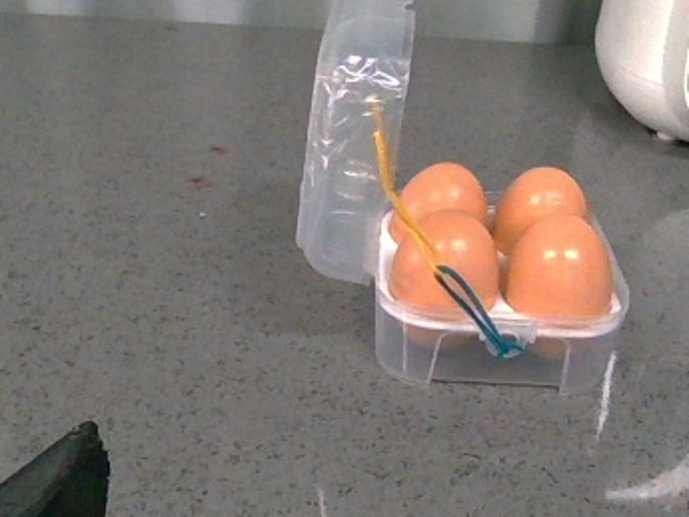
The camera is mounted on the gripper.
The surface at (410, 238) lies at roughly 30.6 cm from the camera.
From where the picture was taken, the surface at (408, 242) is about 30.6 cm away.
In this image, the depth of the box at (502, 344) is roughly 29.3 cm.
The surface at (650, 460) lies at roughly 28.3 cm from the camera.
